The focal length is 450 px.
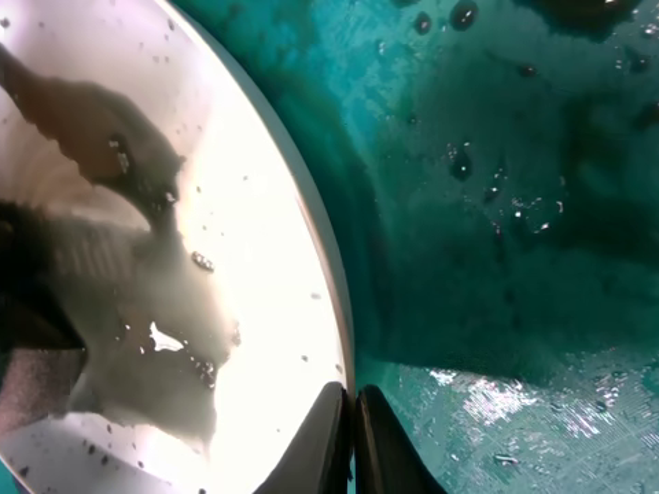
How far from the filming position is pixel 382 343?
10.3 cm

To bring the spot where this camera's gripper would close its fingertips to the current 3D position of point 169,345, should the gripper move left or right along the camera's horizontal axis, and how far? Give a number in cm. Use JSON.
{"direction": "left", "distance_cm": 4.9}

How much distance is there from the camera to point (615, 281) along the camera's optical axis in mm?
77

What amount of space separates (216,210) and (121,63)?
0.134ft

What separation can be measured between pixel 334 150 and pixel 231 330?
5.3 cm

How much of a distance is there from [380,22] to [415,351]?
6.9 centimetres

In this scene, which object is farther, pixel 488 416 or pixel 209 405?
pixel 209 405

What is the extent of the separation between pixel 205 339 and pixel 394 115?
0.07 metres

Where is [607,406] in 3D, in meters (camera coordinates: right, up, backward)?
(0.054, -0.031, -0.083)

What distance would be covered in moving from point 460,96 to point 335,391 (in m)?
0.06

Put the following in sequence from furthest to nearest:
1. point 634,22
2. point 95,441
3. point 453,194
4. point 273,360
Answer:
point 95,441 > point 273,360 > point 453,194 > point 634,22

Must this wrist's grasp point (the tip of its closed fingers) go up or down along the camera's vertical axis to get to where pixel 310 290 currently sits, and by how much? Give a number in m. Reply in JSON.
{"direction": "up", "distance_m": 0.025}

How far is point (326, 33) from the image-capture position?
0.09 m

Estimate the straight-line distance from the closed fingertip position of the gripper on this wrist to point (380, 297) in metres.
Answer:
0.03

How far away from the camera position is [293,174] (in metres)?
0.10

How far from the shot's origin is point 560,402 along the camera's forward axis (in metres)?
0.09

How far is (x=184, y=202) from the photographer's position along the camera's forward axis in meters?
0.11

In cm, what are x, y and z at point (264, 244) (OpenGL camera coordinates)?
(-1.4, 0.0, -10.1)

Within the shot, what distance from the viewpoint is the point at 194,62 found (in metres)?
0.10

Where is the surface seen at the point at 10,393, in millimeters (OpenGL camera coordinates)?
(-102, -47, -147)

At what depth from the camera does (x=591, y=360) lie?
8.2 centimetres

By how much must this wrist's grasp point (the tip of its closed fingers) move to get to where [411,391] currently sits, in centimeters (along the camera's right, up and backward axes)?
(1.5, 0.1, -0.8)

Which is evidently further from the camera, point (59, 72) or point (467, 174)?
point (59, 72)

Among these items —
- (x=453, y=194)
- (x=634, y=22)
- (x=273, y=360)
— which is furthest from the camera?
(x=273, y=360)

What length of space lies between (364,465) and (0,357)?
13.9 centimetres

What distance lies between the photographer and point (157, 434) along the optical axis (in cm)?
13.9

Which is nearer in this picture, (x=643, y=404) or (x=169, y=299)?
(x=643, y=404)
